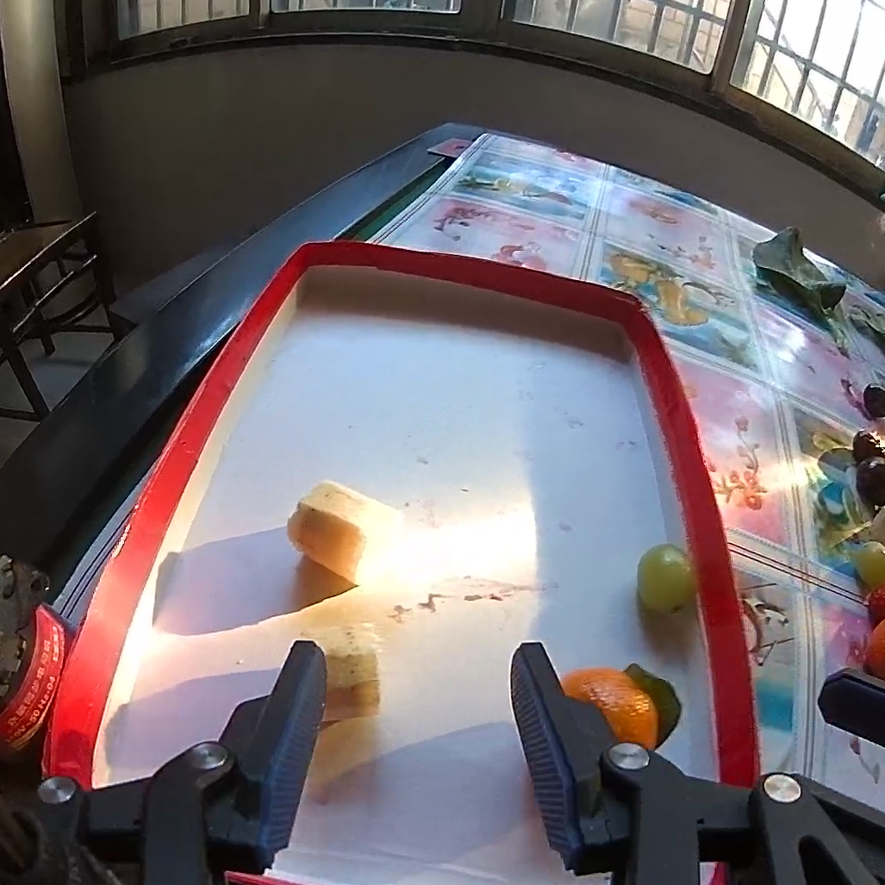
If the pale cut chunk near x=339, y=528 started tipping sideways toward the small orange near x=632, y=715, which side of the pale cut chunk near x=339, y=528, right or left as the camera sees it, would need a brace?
right

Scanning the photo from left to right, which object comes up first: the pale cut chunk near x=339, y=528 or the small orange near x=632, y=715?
the pale cut chunk

